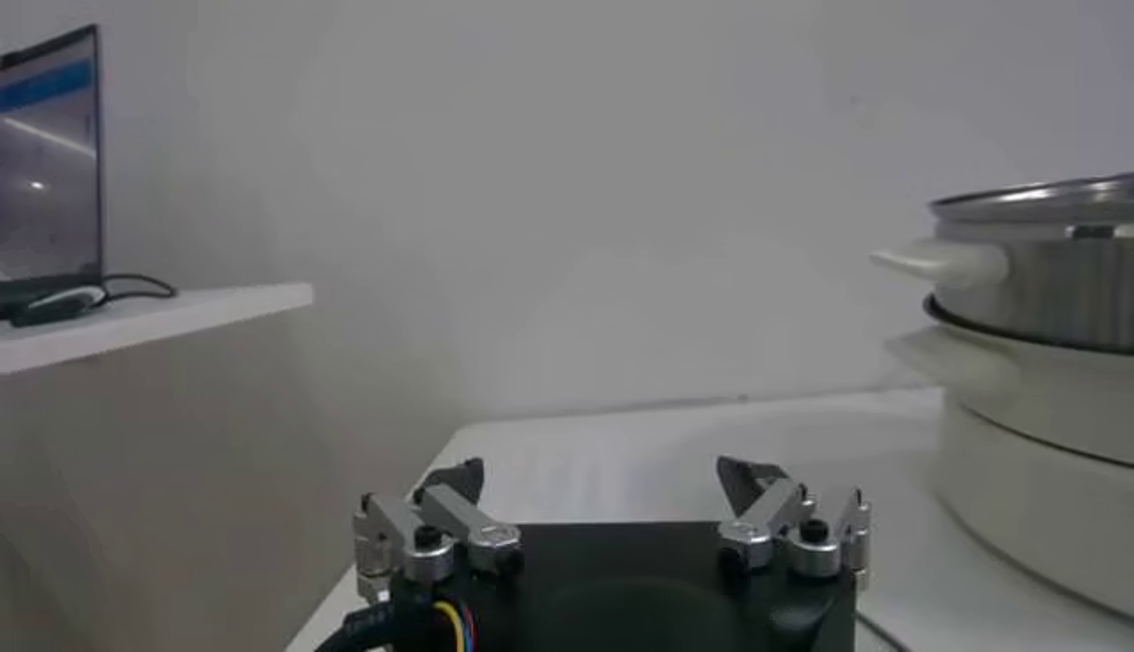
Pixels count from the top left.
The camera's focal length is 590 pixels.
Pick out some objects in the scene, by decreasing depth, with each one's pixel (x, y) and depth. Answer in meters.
laptop: [50, 96], 0.571 m
black computer mouse: [80, 302], 0.411 m
white wall shelf: [130, 323], 0.362 m

